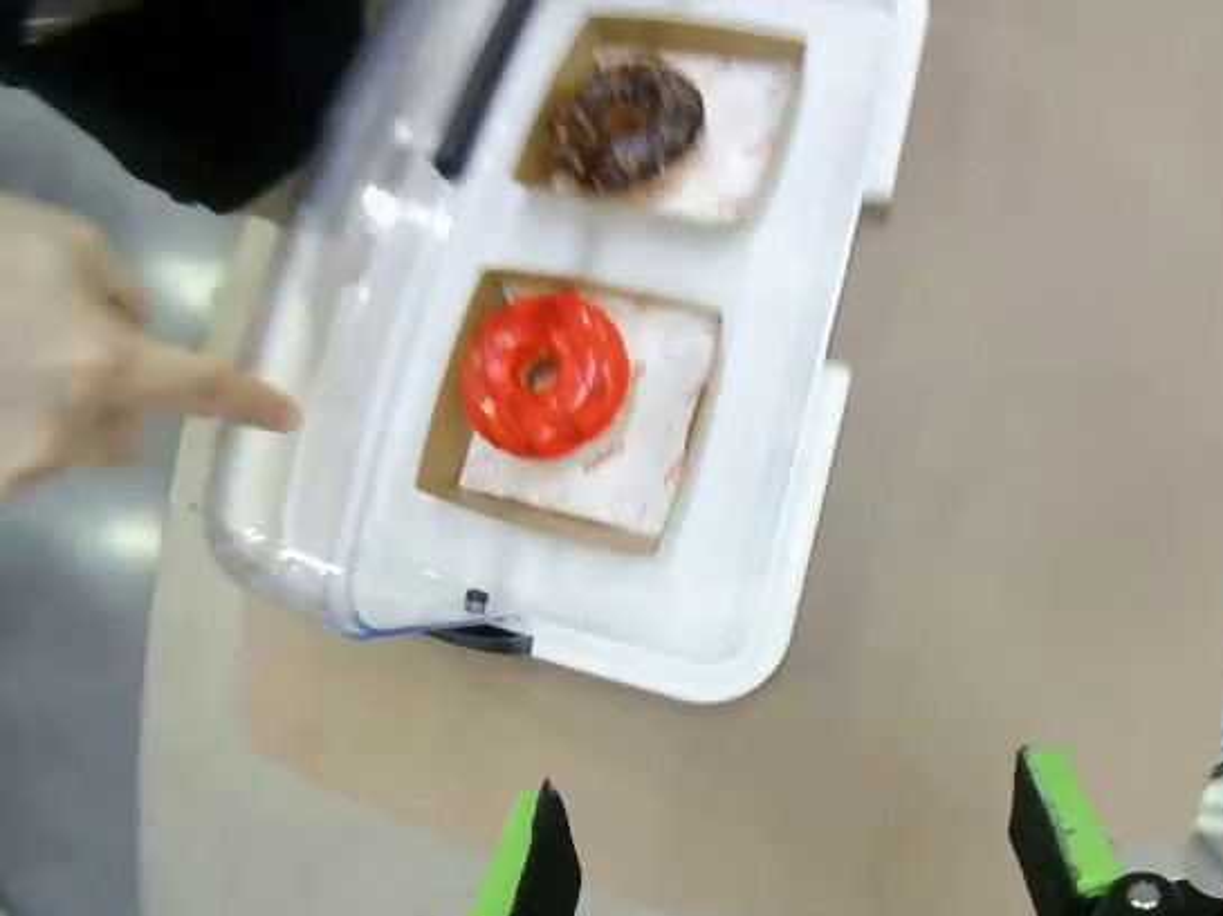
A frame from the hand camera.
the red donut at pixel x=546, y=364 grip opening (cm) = 8.9
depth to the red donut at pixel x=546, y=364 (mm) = 416
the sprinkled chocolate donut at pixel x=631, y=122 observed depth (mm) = 412
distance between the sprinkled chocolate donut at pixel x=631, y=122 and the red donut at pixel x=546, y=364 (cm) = 14.9
